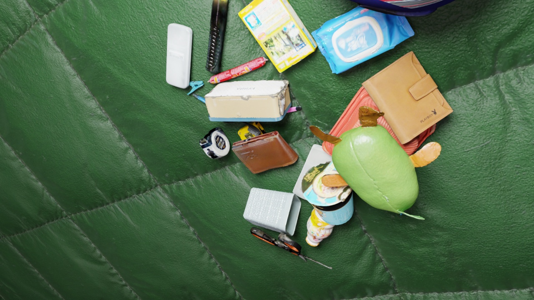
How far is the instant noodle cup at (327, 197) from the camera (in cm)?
83.2
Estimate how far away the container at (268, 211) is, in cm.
92.0
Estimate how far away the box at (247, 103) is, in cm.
79.9
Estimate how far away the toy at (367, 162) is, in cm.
68.1
